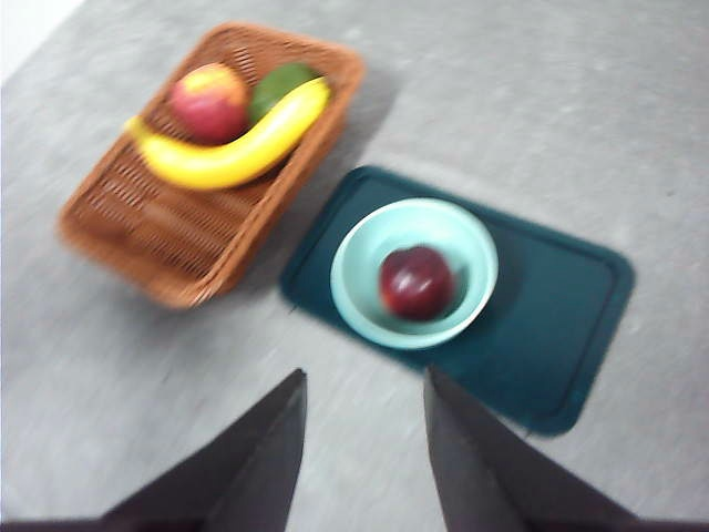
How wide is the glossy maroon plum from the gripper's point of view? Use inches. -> 2.2
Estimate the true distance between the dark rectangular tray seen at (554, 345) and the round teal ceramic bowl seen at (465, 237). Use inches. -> 4.2
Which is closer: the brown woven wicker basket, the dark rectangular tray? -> dark rectangular tray
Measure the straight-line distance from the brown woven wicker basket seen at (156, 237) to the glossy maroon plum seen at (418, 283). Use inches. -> 10.9
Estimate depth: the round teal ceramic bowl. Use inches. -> 15.3
